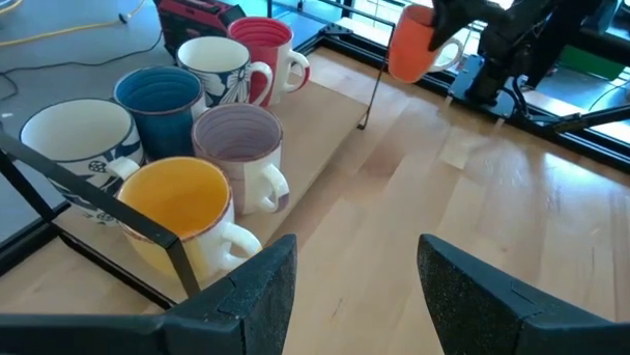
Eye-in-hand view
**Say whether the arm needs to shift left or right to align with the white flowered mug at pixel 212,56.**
The white flowered mug at pixel 212,56? left.

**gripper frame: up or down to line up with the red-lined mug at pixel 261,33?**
Shift up.

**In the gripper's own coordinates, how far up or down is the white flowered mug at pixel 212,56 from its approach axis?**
Move 2.7 in up.

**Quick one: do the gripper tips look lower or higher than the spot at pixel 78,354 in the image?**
In the image, the gripper tips appear higher than the spot at pixel 78,354.

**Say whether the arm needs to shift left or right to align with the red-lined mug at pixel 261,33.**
The red-lined mug at pixel 261,33? left.

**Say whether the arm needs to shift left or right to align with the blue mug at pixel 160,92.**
The blue mug at pixel 160,92? left.

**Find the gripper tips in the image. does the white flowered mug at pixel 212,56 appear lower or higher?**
In the image, the white flowered mug at pixel 212,56 appears higher than the gripper tips.

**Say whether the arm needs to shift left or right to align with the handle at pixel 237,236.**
The handle at pixel 237,236? left.

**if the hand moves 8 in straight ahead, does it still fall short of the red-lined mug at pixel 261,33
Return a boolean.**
true

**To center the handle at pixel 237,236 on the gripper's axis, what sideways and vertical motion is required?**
The gripper should go 3.3 in left and 3.0 in down.

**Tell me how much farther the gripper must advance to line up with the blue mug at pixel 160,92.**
Around 11.3 in forward.

